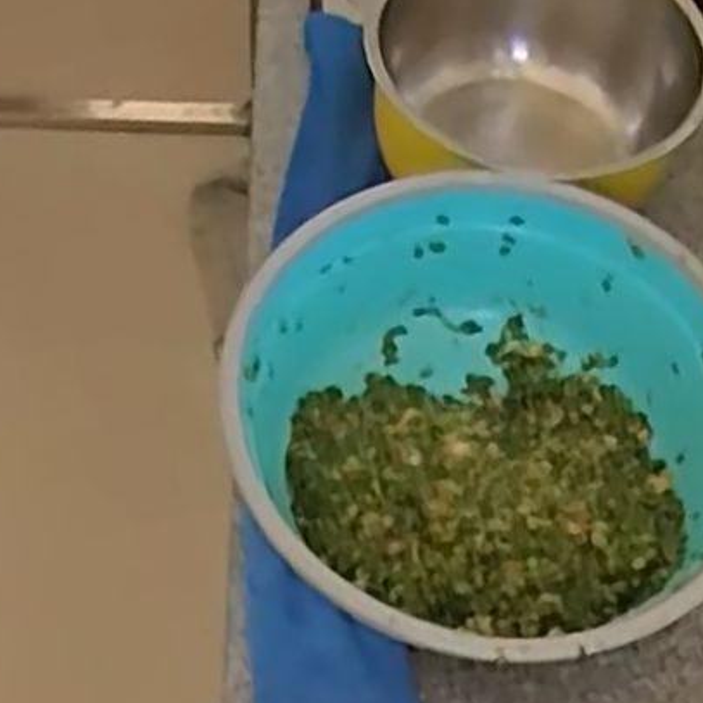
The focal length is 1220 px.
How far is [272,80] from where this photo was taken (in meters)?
0.896

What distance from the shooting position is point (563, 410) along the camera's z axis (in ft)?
2.419

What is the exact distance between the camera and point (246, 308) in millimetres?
659

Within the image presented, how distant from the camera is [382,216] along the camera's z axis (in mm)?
718

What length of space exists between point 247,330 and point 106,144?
1.249 m

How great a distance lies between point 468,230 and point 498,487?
0.162m

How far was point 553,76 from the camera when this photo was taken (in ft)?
2.894

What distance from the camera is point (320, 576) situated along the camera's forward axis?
60.0 centimetres

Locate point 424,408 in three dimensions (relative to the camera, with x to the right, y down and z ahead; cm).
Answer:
(4.4, 3.5, 73.7)

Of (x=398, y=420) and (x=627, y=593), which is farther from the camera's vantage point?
(x=398, y=420)

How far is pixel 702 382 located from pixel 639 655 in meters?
0.162

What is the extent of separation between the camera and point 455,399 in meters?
0.753

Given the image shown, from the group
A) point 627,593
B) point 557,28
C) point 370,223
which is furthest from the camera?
point 557,28

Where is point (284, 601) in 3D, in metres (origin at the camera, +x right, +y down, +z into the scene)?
(-0.038, 0.141, 0.678)

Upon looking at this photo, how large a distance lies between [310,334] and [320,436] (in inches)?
2.41

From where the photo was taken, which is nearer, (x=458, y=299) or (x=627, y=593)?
(x=627, y=593)

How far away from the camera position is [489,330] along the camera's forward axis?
77.9 centimetres

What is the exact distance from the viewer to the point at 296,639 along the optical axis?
0.673 meters

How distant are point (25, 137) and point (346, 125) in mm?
1094

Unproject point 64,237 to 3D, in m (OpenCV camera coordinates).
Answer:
(-0.431, -0.170, 1.853)

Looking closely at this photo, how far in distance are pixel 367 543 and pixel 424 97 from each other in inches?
14.58

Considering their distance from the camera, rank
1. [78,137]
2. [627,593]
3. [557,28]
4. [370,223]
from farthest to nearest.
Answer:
[78,137], [557,28], [370,223], [627,593]

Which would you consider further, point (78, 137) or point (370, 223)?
point (78, 137)
